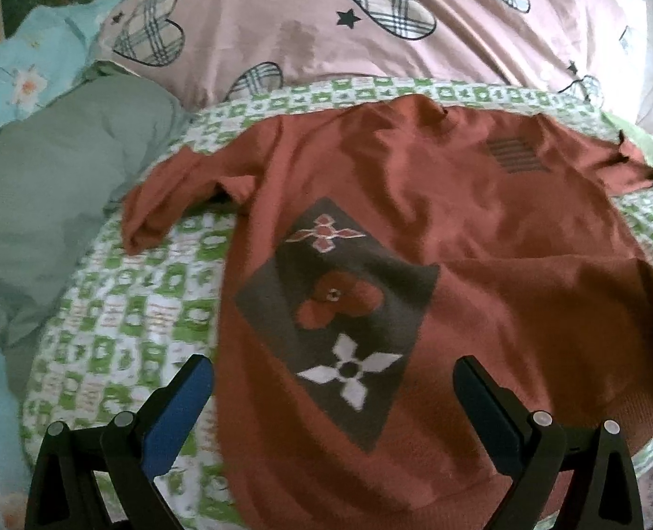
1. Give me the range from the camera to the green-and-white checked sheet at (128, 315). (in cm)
about 25.0 centimetres
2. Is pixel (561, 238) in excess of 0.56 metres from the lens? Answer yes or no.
no
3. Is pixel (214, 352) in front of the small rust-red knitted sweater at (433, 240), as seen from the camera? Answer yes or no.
yes
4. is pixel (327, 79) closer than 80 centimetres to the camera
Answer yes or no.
yes
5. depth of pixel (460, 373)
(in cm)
about 10.0 centimetres
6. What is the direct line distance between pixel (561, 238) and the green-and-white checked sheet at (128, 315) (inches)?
about 18.2 inches
